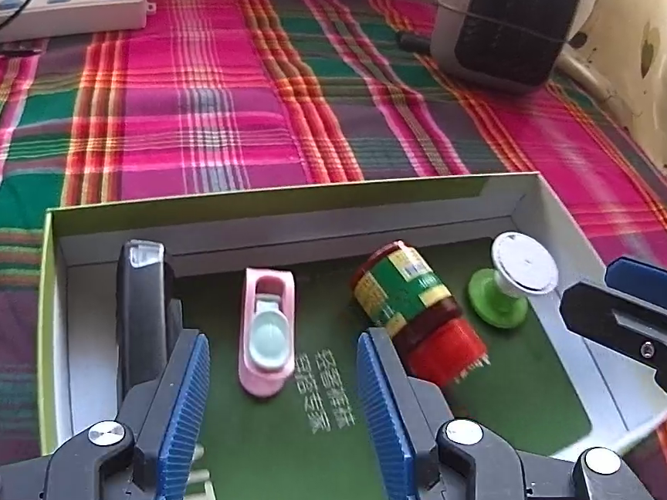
### Assuming identical actual sizes, which would cover fewer pixels: the red cap seen at <455, 347> or the power strip? Format: JSON
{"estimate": "the power strip"}

### Which side of the frame, left or right, would you cut away to lose the red cap seen at <455, 347> while keeping the power strip? Format: JSON
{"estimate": "right"}

### Turning the picture 90 degrees anticlockwise into portrait, which half would hold the power strip, the bottom or top? Format: JSON
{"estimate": "bottom"}

### Turned upside down by a half turn, would the image show the red cap seen at <455, 347> in its left half? Format: JSON
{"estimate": "yes"}

### For the power strip and the red cap seen at <455, 347> to be equally far from the camera by moving only the power strip, should the power strip go away from the camera or toward the camera? Format: JSON
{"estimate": "toward the camera"}

### If you swept your eyes up from the bottom edge of the picture, which of the red cap seen at <455, 347> or the power strip would you come to first? Format: JSON
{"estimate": "the red cap"}

